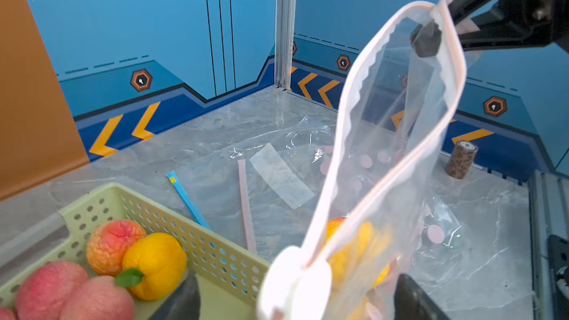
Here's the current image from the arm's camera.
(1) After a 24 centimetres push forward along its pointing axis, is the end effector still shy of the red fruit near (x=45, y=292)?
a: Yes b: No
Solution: b: No
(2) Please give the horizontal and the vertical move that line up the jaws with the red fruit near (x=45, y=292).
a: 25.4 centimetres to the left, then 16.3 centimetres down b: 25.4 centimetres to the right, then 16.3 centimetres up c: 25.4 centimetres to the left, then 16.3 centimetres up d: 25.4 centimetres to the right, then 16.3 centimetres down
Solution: a: 25.4 centimetres to the left, then 16.3 centimetres down
